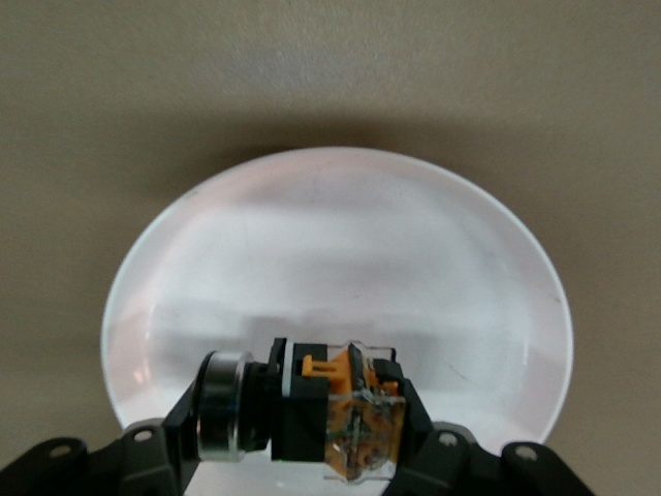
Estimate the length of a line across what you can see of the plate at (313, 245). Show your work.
Real span ≈ 16.6 cm
Opposite edges: (116, 278), (568, 310)
Apparent span = sqrt((568 - 116)^2 + (310 - 278)^2) = 453 px
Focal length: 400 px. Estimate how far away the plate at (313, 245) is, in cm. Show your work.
Distance from the camera = focal length * real span / apparent span = 400 * 16.6 / 453 = 14.7 cm
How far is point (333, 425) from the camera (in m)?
0.12
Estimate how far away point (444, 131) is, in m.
0.15
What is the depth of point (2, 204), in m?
0.16
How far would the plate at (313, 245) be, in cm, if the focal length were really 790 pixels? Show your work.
Distance from the camera = focal length * real span / apparent span = 790 * 16.6 / 453 = 28.9 cm
